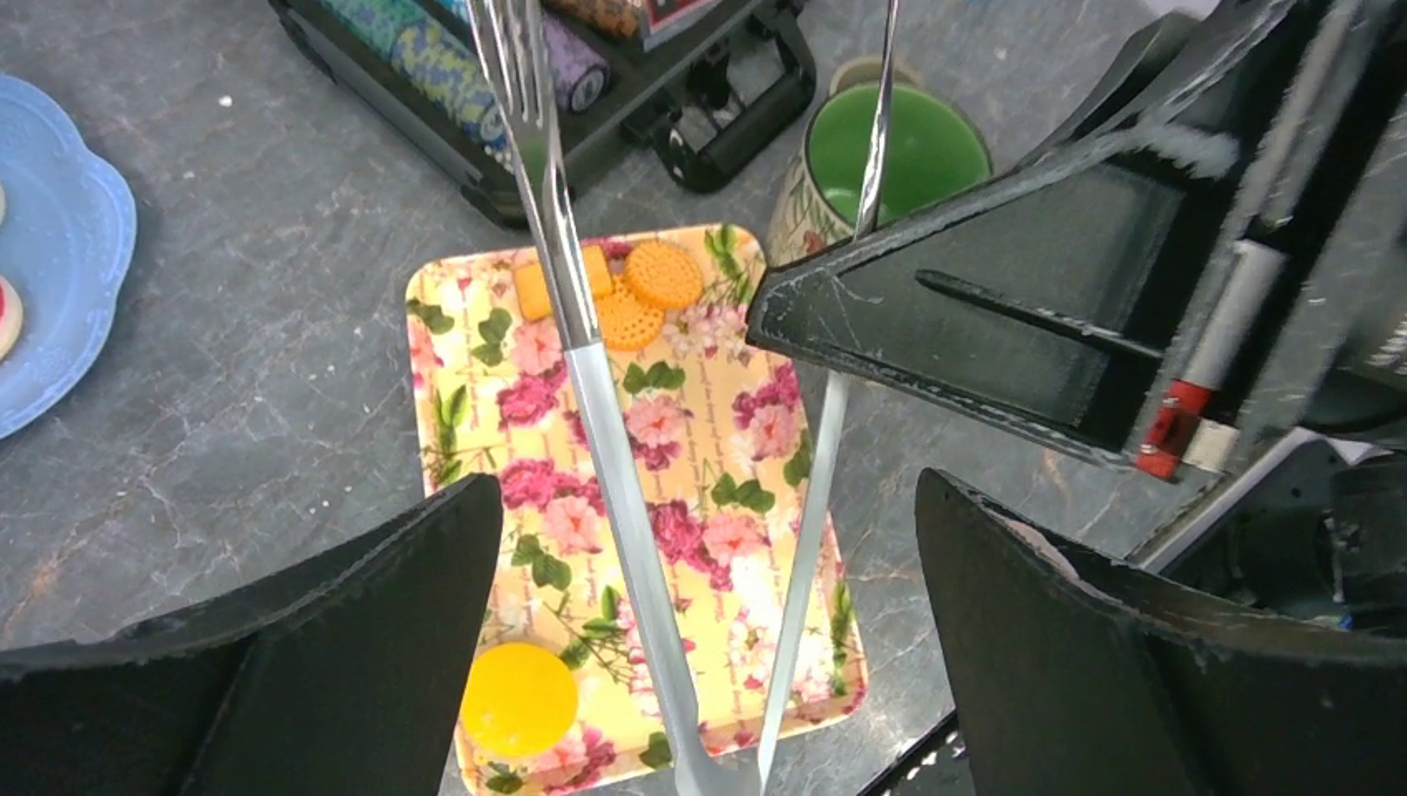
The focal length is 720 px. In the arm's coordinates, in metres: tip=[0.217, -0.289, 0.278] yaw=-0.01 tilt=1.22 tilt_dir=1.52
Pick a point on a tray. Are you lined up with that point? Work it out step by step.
Tray: at (710, 393)
Going straight down, the gripper lands at: (647, 589)
Gap right in the image ~ 0.035 m
Gap up in the image ~ 0.112 m
Image right, in the arm's axes = (cos(yaw), sin(yaw)) = (cos(-0.01), sin(-0.01)) = (1.000, -0.010)
Image up, in the arm's axes = (-sin(yaw), cos(yaw)) = (0.010, 1.000)
Move = gap right * image right + gap up * image up = 0.035 * (1.000, -0.010) + 0.112 * (0.010, 1.000) = (0.036, 0.112) m
Goal = tip + move = (0.217, -0.289) + (0.036, 0.112) = (0.253, -0.177) m
Distance to move = sqrt(0.036**2 + 0.112**2) = 0.118 m
Lined up (within 0.02 m)? 0.118 >= 0.02, so no
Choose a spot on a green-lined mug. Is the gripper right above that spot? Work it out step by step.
Green-lined mug: at (934, 158)
Going straight down, the gripper lands at: (647, 589)
Gap right in the image ~ 0.146 m
Gap up in the image ~ 0.220 m
Image right, in the arm's axes = (cos(yaw), sin(yaw)) = (cos(-0.01), sin(-0.01)) = (1.000, -0.010)
Image up, in the arm's axes = (-sin(yaw), cos(yaw)) = (0.010, 1.000)
Move = gap right * image right + gap up * image up = 0.146 * (1.000, -0.010) + 0.220 * (0.010, 1.000) = (0.148, 0.219) m
Goal = tip + move = (0.217, -0.289) + (0.148, 0.219) = (0.365, -0.070) m
Distance to move = sqrt(0.148**2 + 0.219**2) = 0.264 m
Lined up (within 0.02 m)? 0.264 >= 0.02, so no
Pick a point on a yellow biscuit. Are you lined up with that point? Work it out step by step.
Yellow biscuit: at (661, 269)
Going straight down, the gripper lands at: (647, 589)
Gap right in the image ~ 0.002 m
Gap up in the image ~ 0.181 m
Image right, in the arm's axes = (cos(yaw), sin(yaw)) = (cos(-0.01), sin(-0.01)) = (1.000, -0.010)
Image up, in the arm's axes = (-sin(yaw), cos(yaw)) = (0.010, 1.000)
Move = gap right * image right + gap up * image up = 0.002 * (1.000, -0.010) + 0.181 * (0.010, 1.000) = (0.004, 0.181) m
Goal = tip + move = (0.217, -0.289) + (0.004, 0.181) = (0.221, -0.108) m
Distance to move = sqrt(0.004**2 + 0.181**2) = 0.181 m
Lined up (within 0.02 m)? 0.181 >= 0.02, so no
